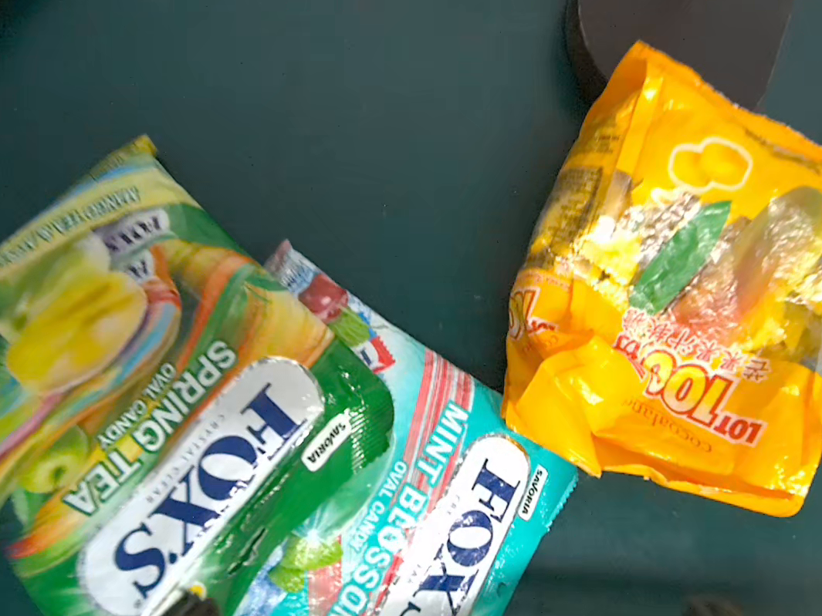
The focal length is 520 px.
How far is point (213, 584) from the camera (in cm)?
17.6
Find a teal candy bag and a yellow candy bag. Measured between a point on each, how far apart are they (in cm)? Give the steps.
Teal candy bag: pixel (378, 599), depth ~ 20.4 cm
Yellow candy bag: pixel (692, 275), depth ~ 21.9 cm
Gap in the image plane ~ 17.8 cm
Depth gap = 21.9 - 20.4 = 1.5 cm
Total distance = sqrt(gap in the image plane**2 + depth gap**2) = sqrt(17.8**2 + 1.5**2) = 17.9 cm
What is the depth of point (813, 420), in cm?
21.7
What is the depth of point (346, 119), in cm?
25.3
